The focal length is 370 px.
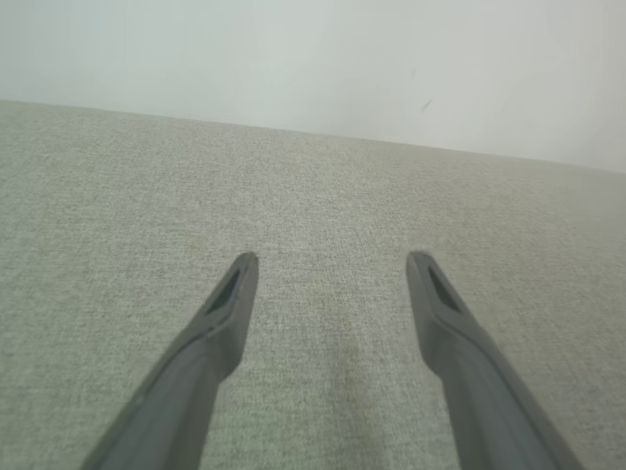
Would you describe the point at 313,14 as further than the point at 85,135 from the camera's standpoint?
Yes

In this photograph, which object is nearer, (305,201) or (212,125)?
(305,201)

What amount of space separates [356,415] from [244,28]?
1.395ft

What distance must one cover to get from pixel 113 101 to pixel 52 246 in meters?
0.346

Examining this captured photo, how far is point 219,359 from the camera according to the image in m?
0.079

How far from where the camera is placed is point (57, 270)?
14.5 cm

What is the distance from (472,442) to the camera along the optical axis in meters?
0.060

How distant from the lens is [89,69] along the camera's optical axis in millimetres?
413

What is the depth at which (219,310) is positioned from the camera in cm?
8.4

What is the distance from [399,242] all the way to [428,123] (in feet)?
1.230

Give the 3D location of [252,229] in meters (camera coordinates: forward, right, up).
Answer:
(0.184, -0.030, 0.003)

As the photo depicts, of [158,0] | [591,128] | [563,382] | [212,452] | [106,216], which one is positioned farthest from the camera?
[591,128]

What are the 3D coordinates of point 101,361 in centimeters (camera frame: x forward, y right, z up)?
(11.8, -6.9, -4.1)

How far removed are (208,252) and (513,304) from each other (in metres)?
0.147

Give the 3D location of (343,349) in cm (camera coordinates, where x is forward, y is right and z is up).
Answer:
(13.6, 1.2, -4.3)

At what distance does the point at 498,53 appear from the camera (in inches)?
18.57

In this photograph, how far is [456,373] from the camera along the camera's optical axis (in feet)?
0.227

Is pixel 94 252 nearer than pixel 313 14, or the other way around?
pixel 94 252

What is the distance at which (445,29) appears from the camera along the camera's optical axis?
17.56 inches

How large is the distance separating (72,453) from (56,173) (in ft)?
0.507

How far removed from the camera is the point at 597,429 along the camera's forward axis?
0.413 feet

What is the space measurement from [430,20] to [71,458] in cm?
51.1

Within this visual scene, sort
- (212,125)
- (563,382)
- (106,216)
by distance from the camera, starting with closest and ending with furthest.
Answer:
(563,382)
(106,216)
(212,125)
